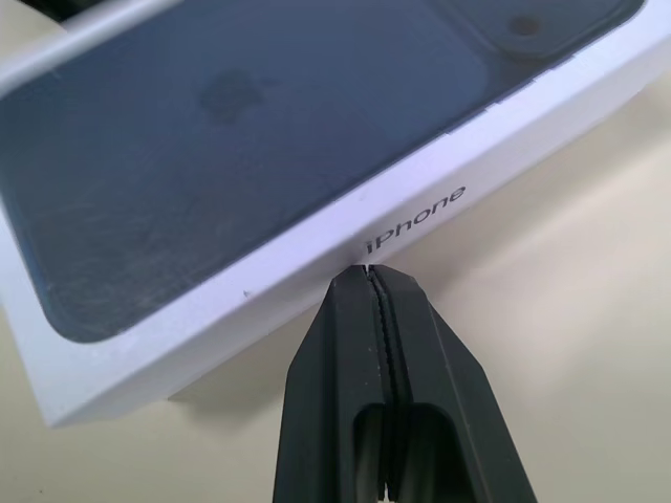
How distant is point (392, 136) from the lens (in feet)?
0.297

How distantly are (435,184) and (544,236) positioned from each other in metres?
0.055

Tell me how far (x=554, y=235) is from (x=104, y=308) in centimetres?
11.9

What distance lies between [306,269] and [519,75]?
0.212 feet

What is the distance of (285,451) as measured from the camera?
0.183ft

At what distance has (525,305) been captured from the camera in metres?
0.116

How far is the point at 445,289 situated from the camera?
0.119 m

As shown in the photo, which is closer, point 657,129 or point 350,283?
point 350,283

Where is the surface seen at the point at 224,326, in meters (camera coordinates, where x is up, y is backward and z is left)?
(-0.016, -0.086, 0.022)

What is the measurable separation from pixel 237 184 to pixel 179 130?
0.021 metres

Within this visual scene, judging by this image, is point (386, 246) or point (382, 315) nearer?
point (382, 315)

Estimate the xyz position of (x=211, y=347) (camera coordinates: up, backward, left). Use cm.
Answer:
(-2.1, -9.1, 2.6)

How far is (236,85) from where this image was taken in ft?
0.324

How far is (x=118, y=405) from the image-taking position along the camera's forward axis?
0.280 feet

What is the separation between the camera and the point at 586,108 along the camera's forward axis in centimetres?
9.9

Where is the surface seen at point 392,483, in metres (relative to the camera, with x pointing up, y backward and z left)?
(-0.036, -0.064, -0.010)

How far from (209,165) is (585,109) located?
91 millimetres

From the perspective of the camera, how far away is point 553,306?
0.116 meters

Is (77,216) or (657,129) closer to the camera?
(77,216)

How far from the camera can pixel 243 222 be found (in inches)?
3.43

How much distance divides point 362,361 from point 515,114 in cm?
6.4
